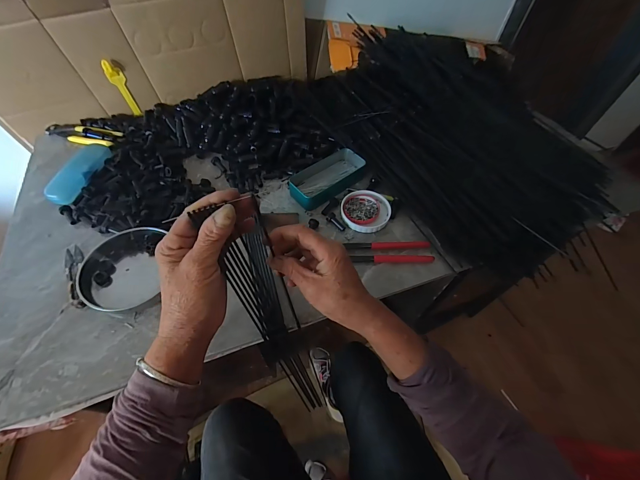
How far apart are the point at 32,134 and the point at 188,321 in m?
0.754

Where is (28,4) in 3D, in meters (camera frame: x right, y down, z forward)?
(-0.507, -0.411, 0.508)

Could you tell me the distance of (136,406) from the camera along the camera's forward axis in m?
0.228

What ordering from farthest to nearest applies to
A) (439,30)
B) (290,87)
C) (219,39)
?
(439,30) > (290,87) > (219,39)

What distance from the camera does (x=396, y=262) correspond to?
1.584ft

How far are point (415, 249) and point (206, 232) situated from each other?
35.4 cm

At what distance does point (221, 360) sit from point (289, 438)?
0.356 meters

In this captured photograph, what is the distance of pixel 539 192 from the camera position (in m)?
0.499

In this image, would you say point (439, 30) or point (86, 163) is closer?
point (86, 163)

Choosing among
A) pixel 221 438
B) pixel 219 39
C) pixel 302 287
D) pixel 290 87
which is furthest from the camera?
pixel 290 87

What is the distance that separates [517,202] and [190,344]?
47.5cm

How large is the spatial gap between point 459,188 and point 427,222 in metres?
0.076

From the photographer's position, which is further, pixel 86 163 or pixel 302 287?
pixel 86 163

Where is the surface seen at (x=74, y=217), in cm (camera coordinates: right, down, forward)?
(-43.0, -3.9, 51.1)

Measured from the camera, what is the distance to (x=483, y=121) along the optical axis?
1.709 ft

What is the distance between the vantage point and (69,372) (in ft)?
1.233

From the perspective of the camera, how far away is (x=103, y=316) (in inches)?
16.45

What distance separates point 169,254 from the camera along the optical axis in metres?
0.254

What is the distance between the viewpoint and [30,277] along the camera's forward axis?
45.0cm

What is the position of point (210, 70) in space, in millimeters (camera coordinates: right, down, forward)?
(-256, -399, 683)

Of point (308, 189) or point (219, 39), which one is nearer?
point (308, 189)

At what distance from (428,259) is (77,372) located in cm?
52.3

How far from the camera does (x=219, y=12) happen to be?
59.8 centimetres
